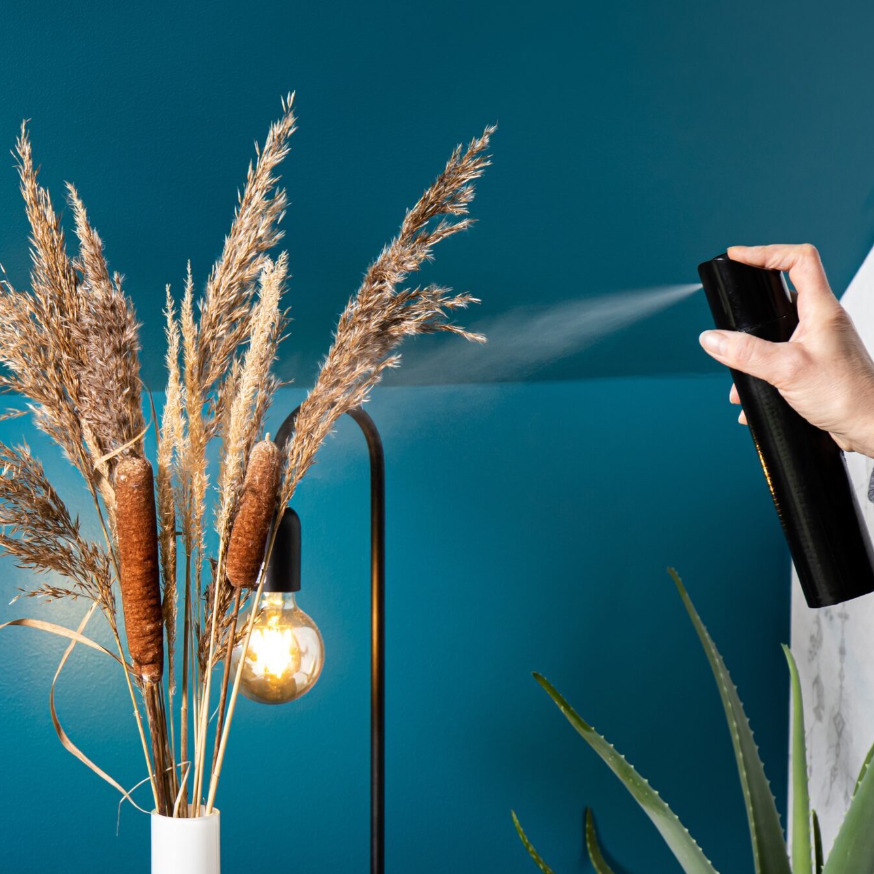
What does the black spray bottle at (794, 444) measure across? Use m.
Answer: Just about 0.05 m.
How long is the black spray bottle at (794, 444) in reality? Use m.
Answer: I'd guess 0.24 m.
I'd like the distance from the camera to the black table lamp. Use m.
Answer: I'd estimate 1.65 m.
